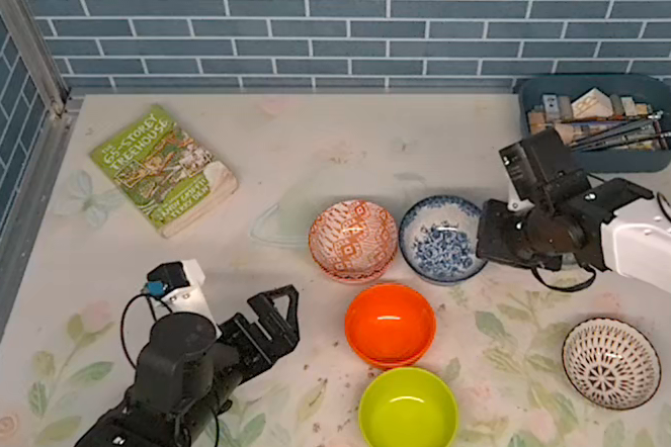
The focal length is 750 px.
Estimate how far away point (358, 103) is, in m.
1.225
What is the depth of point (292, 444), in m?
0.871
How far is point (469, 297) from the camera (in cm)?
98.9
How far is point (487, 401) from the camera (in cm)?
90.6
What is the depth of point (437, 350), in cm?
94.3
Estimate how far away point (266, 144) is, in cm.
117.0
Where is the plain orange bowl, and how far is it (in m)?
(389, 326), 0.934 m
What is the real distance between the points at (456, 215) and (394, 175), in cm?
18.3
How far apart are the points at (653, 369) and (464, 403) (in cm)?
22.7
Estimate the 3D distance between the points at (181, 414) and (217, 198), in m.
0.460
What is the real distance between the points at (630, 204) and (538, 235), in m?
0.127
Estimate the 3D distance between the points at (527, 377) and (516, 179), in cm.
30.1
